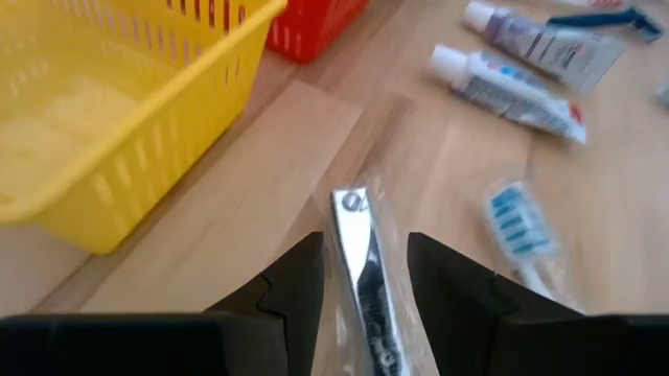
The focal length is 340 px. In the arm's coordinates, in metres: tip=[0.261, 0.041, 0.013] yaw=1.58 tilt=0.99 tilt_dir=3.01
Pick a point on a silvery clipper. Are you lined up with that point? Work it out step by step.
Silvery clipper: pixel (367, 298)
Where the gripper would land if it went straight down: (355, 271)
Error right in the picture ≈ 0.005 m
Error up in the picture ≈ -0.008 m
Picture right, in the arm's axes = (cos(yaw), sin(yaw)) = (cos(1.58), sin(1.58)) = (-0.009, 1.000)
Picture up, in the arm's axes = (-sin(yaw), cos(yaw)) = (-1.000, -0.009)
Move = error right × picture right + error up × picture up = 0.005 × (-0.009, 1.000) + (-0.008) × (-1.000, -0.009) = (0.008, 0.005) m
New position = tip + move = (0.261, 0.041) + (0.008, 0.005) = (0.269, 0.046) m
Length of the move = √(0.008² + 0.005²) = 0.009 m
Lined up (within 0.02 m)? 0.009 < 0.02, so yes
